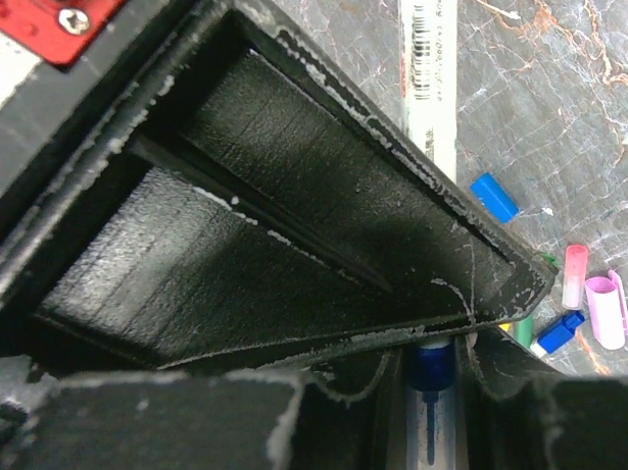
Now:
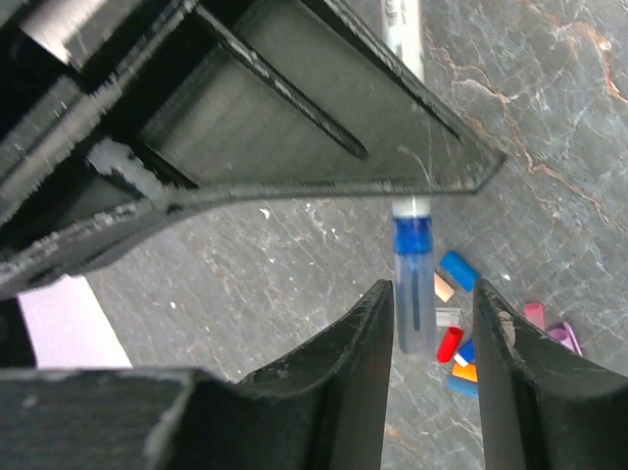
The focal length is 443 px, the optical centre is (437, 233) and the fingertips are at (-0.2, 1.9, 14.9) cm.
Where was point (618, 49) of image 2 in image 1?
out of view
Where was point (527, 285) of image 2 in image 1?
[572, 224]
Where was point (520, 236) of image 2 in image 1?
[575, 163]
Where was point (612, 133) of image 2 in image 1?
out of view
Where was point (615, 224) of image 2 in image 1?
out of view
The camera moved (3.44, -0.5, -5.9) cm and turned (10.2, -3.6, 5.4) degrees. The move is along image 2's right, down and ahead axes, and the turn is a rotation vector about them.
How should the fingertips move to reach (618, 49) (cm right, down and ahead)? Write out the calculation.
In image 1: out of view, so can't triangulate
Depth ≈ 25.2 cm
Right of the camera ≈ 10.4 cm
Down from the camera ≈ -10.6 cm
Offset = (right, down, depth) − fingertips = (10.4, -10.6, 25.2) − (-0.2, 1.9, 14.9) = (10.6, -12.5, 10.3) cm
Is that point where the fingertips would close? no
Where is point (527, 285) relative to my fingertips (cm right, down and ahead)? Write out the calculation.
In image 1: (572, 224)
Lens distortion: small
With the camera's turn undone = (572, 224) rotated by (-10.2, 3.6, -5.4) degrees = (607, 290)
Shift in x = 607 − 527 = 80 px
Pixels from centre = 607 − 437 = 170 px
Depth = (focal length × move right − pixels from centre × move ahead) ÷ shift = (443 × 3.44 − 170 × (-5.9)) ÷ 80 = (1523.92 − (-1003)) ÷ 80 = 2526.92 ÷ 80 = 31.6 cm
Right of the camera = (x − centre x) × depth ÷ focal length = (527 − 437) × 31.6 ÷ 443 = 6.4 cm
Down from the camera = (y − centre y) × depth ÷ focal length = (285 − 233) × 31.6 ÷ 443 = 3.7 cm
Offset = (right, down, depth) − fingertips = (6.4, 3.7, 31.6) − (-0.2, 1.9, 14.9) = (6.6, 1.8, 16.7) cm
Is that point where the fingertips would close? no
